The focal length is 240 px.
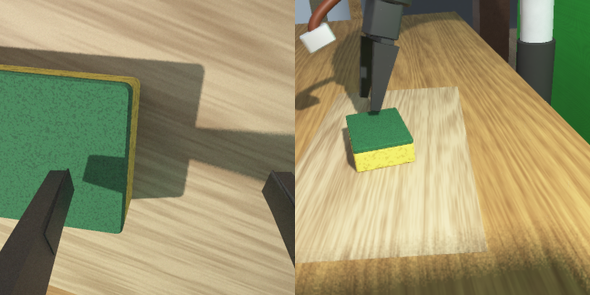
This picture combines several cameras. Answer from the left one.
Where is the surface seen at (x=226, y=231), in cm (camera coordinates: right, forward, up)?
(4.8, 14.8, -5.2)

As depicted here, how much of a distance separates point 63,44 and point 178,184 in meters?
0.096

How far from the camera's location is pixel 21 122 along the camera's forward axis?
100 millimetres

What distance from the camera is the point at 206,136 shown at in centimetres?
12.7

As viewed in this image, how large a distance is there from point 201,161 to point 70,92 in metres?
0.078

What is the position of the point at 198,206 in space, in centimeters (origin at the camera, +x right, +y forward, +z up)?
(3.1, 14.3, -3.5)

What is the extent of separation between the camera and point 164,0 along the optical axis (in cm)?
10.8

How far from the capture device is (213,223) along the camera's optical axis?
146 millimetres

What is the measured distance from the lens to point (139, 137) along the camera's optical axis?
13.1 cm

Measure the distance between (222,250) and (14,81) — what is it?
148mm

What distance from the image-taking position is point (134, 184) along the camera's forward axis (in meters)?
0.142

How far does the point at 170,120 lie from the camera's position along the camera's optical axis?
4.97 inches

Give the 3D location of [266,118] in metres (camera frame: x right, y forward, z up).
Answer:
(0.060, 0.122, 0.014)

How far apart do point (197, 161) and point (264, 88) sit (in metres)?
0.049

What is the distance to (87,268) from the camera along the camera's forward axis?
0.169 metres

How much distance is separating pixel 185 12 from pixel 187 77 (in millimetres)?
28

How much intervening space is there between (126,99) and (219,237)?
10.8 centimetres

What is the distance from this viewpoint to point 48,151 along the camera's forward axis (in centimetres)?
10.3
